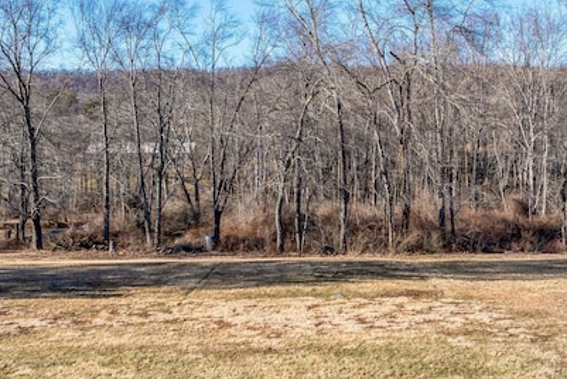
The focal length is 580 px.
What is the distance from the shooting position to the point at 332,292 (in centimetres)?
1232

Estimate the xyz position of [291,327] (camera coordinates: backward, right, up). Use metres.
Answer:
(-9.23, 0.13, -2.18)

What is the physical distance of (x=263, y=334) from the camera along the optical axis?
28.9ft

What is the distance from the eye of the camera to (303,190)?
3171cm

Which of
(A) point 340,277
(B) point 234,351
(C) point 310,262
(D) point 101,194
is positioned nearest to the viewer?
(B) point 234,351

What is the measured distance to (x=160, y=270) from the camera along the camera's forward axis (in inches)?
612

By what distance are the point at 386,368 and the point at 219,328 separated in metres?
3.21

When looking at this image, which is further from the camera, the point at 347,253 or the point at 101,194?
the point at 101,194

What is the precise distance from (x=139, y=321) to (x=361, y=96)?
14087mm

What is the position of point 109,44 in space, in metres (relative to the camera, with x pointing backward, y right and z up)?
(-25.89, -7.79, 6.49)

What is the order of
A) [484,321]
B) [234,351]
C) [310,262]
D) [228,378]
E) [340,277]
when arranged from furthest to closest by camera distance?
[310,262] → [340,277] → [484,321] → [234,351] → [228,378]

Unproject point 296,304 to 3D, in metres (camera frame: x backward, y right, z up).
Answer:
(-11.06, 0.24, -2.19)

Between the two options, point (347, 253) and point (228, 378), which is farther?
point (347, 253)

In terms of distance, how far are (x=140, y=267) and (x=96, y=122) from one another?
25.1 m

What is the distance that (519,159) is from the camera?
39.6 m

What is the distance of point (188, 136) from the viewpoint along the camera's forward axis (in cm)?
3272

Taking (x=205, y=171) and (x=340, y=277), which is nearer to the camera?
(x=340, y=277)

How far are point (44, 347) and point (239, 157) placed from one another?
2150 centimetres

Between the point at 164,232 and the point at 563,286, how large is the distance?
20717mm

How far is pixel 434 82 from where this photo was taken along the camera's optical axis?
17943mm

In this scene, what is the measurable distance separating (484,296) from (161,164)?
58.1 feet

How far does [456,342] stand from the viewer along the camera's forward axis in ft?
26.3

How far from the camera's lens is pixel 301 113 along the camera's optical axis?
22559 mm
